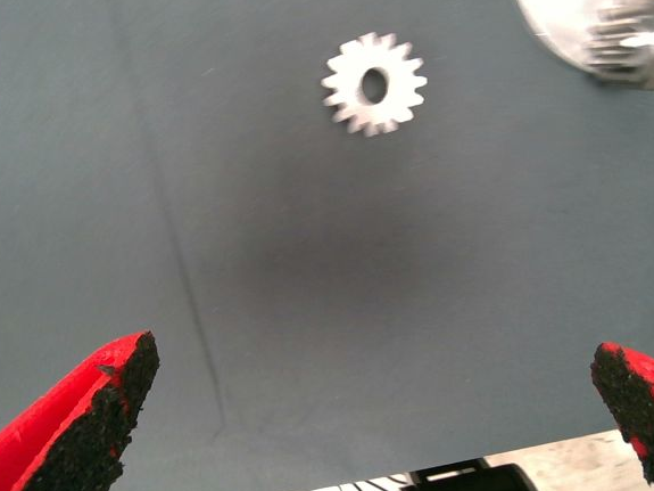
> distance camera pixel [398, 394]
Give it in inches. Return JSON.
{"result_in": 11.7}
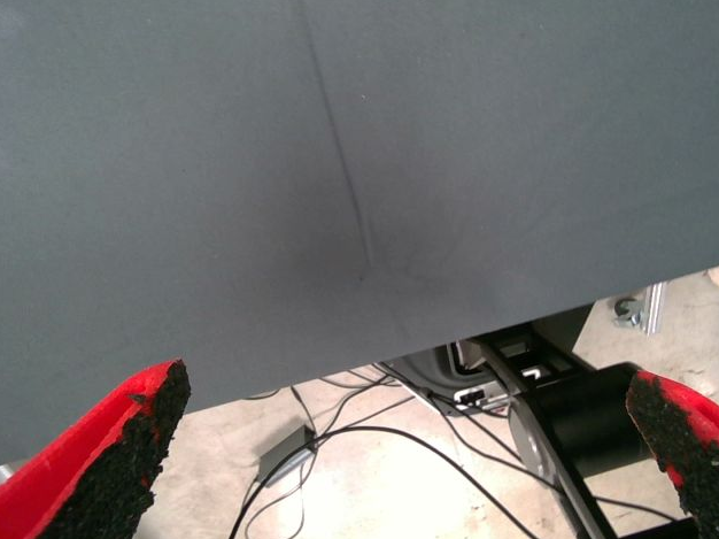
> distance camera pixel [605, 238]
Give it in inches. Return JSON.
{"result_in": 11.6}
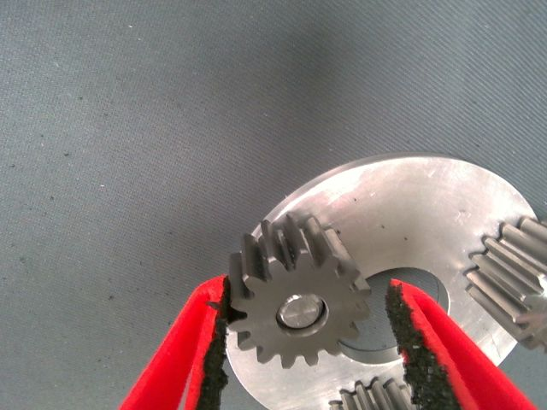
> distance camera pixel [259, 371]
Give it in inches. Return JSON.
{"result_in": 5.9}
